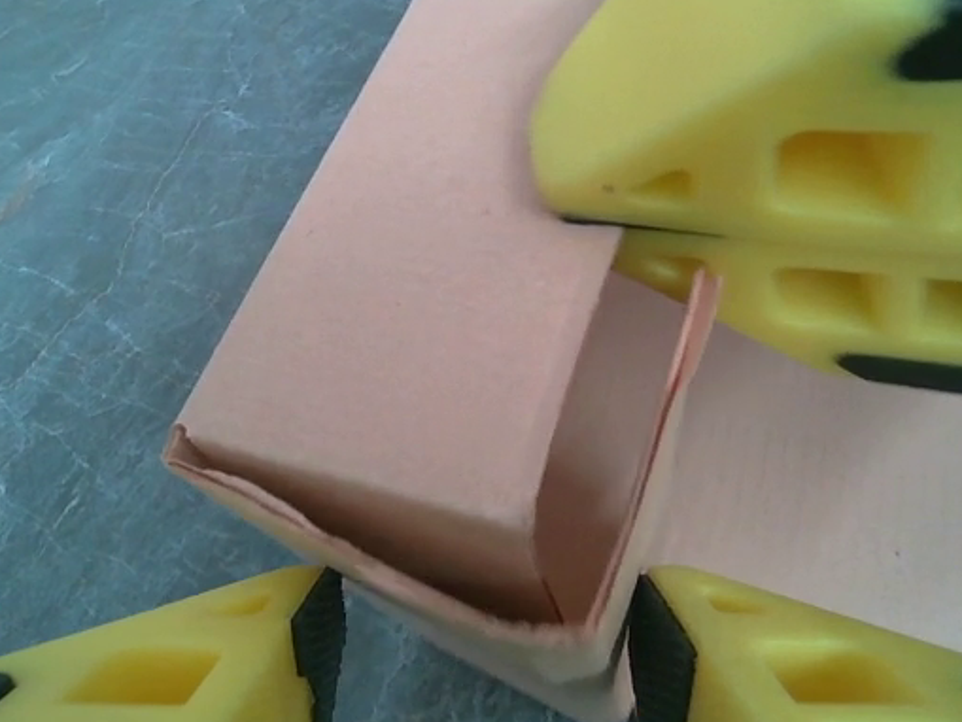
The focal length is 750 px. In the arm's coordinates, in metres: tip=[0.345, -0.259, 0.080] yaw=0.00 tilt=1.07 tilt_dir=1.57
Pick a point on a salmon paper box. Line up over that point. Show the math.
Salmon paper box: at (437, 399)
Going straight down, the gripper lands at: (486, 600)
Offset right in the picture ≈ -0.003 m
Offset up in the picture ≈ 0.007 m
Picture right, in the arm's axes = (cos(yaw), sin(yaw)) = (cos(0.00), sin(0.00)) = (1.000, 0.000)
Picture up, in the arm's axes = (-sin(yaw), cos(yaw)) = (0.000, 1.000)
Move = offset right × picture right + offset up × picture up = -0.003 × (1.000, 0.000) + 0.007 × (0.000, 1.000) = (-0.003, 0.007) m
Target = tip + move = (0.345, -0.259) + (-0.003, 0.007) = (0.342, -0.252) m
Distance to move = √((-0.003)² + 0.007²) = 0.008 m
Lined up before the move (within 0.02 m)? 0.008 < 0.02, so yes
